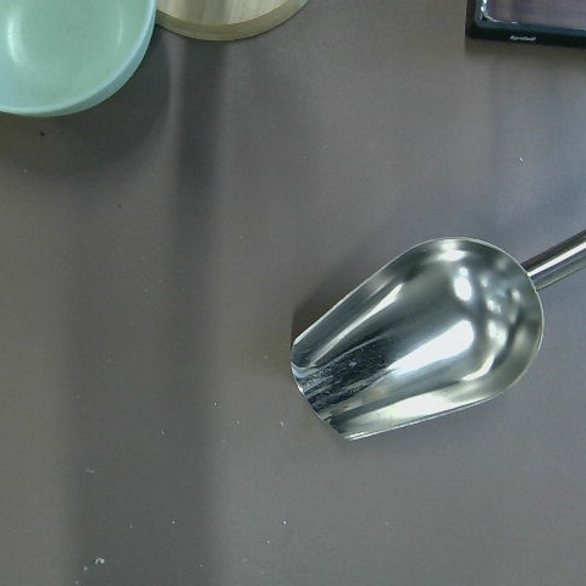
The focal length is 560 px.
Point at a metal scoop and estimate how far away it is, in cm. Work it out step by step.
Location: (431, 338)
Endpoints: (473, 240), (517, 378)
Size in the image = √((517 - 473)² + (378 - 240)²) = 145 px
Real size ≈ 8.2 cm
Depth = focal length × real size / size in the image = 560 × 8.2 / 145 = 31.7 cm
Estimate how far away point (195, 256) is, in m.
0.354
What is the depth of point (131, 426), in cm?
35.5
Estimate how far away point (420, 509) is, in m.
0.359
